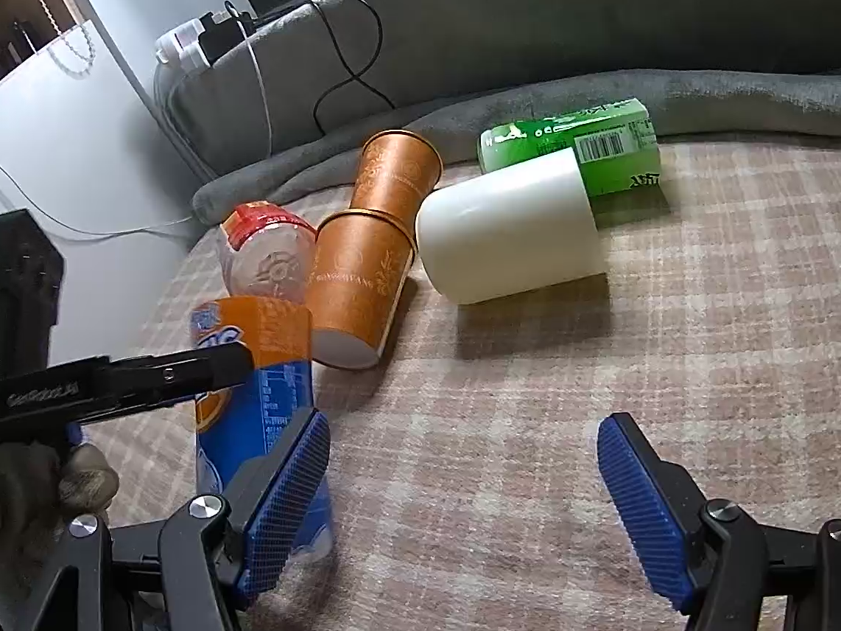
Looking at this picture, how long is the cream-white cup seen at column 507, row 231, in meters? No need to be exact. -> 0.09 meters
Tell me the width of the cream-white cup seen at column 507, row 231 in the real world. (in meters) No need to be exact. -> 0.07 meters
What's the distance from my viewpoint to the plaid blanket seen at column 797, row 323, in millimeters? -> 186 millimeters
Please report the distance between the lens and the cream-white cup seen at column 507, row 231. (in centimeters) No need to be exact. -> 23 centimeters
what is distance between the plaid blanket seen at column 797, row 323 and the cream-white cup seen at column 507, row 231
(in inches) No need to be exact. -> 6 inches
